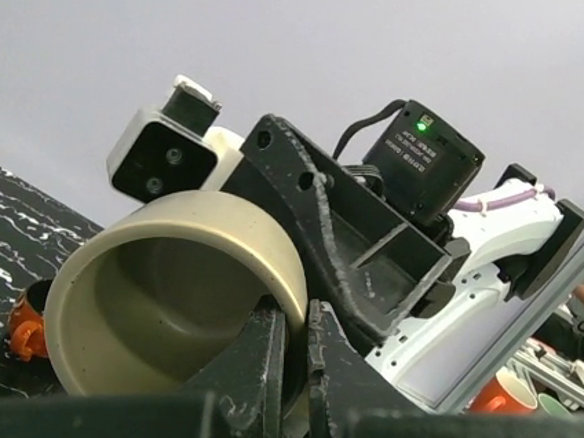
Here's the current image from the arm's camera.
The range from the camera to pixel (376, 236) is 22.5 centimetres.
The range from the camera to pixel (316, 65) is 74.4 centimetres.
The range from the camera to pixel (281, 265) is 13.6 centimetres.
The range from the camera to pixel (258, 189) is 24.0 centimetres.
